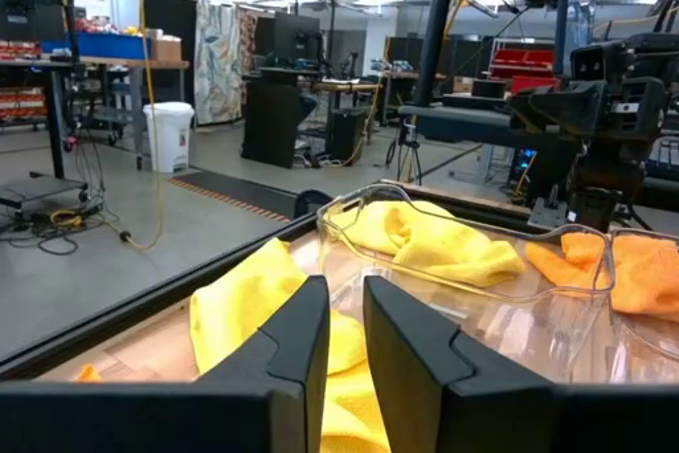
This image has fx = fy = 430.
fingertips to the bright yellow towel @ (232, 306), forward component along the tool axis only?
About 236 millimeters
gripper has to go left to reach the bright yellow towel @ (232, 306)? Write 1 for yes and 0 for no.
1
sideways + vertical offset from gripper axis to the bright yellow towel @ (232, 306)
79 millimeters left, 149 millimeters down
